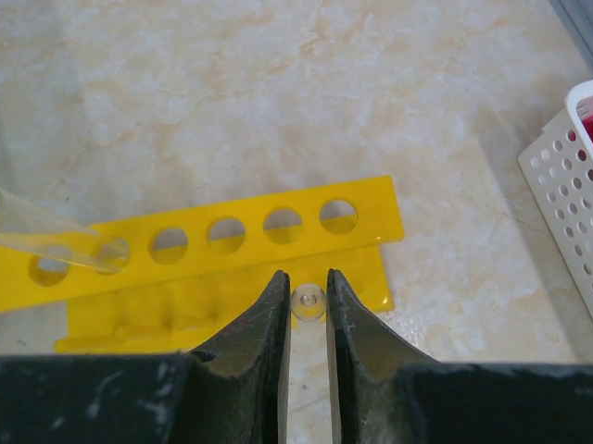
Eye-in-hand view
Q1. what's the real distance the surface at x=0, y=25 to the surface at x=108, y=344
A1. 30.3 cm

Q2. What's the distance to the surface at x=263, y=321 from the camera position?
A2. 9.6 cm

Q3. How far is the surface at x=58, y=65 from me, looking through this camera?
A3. 35.8 cm

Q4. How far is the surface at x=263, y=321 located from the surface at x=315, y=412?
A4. 22.0 cm

